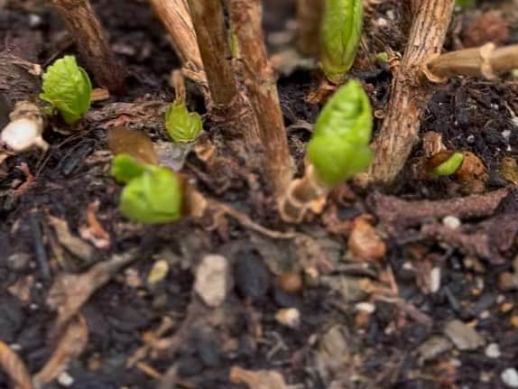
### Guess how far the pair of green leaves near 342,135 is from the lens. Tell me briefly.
The pair of green leaves near 342,135 lies at roughly 26.2 centimetres from the camera.

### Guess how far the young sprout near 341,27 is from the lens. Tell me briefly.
The young sprout near 341,27 lies at roughly 30.3 centimetres from the camera.

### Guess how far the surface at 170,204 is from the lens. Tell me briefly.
The surface at 170,204 lies at roughly 27.1 centimetres from the camera.

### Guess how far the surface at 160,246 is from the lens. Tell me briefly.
The surface at 160,246 lies at roughly 28.5 centimetres from the camera.

